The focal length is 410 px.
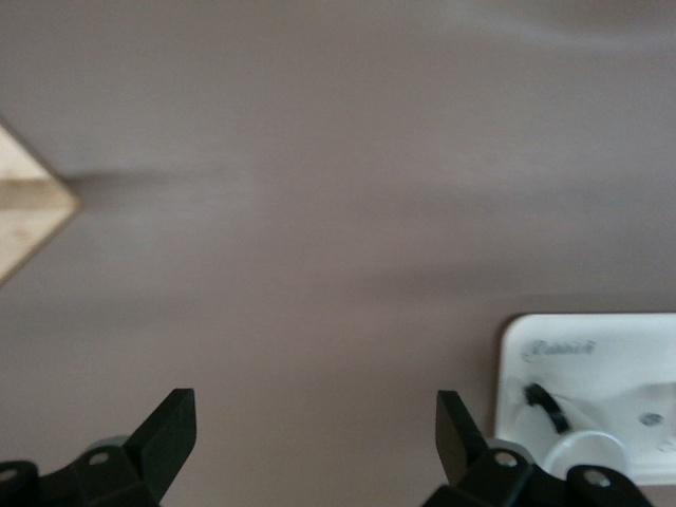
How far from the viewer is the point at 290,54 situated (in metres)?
0.423

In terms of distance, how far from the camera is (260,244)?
1.479 ft

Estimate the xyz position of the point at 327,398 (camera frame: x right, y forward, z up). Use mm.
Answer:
(-16, 482, -166)

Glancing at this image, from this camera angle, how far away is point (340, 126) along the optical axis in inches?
17.21

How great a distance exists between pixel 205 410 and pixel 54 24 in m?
0.435

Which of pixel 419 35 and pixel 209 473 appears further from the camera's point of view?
pixel 209 473

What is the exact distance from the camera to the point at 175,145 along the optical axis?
0.430m

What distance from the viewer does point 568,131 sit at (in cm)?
45.2

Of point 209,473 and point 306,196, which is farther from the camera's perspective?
point 209,473

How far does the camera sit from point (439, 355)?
482mm

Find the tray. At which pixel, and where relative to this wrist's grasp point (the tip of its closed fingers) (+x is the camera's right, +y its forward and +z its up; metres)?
[602,354], offset (0.326, 0.327, -0.054)

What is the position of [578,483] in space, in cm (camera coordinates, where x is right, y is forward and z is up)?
(5.6, 9.5, -5.3)

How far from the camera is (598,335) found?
0.487 meters

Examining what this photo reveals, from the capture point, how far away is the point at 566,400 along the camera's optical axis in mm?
493

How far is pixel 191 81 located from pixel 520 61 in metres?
0.349

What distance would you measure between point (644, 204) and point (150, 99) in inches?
22.08

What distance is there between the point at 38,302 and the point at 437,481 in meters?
0.511

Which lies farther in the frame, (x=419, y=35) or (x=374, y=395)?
(x=374, y=395)
